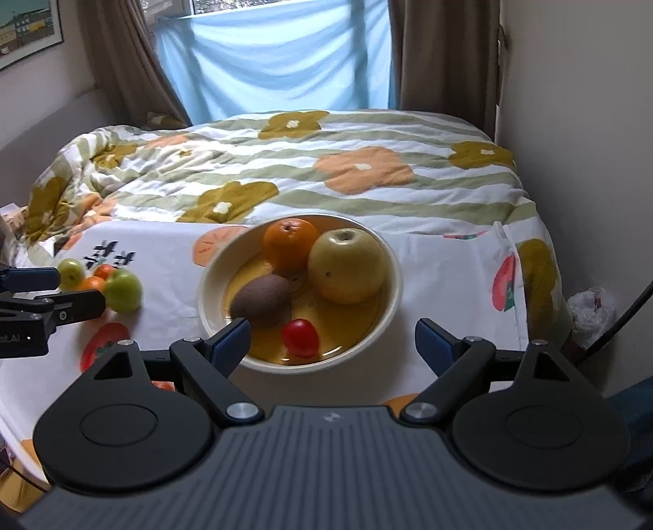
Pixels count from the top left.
Question: Would you mind estimating how wide the small red tomato at (300, 337) is? Tell me briefly.
Answer: The small red tomato at (300, 337) has a width of 1.1 in.

Question: What depth does the camera see the small red tomato at (300, 337) at? Tell me briefly.
Answer: From the viewpoint of this photo, the small red tomato at (300, 337) is 9.6 in away.

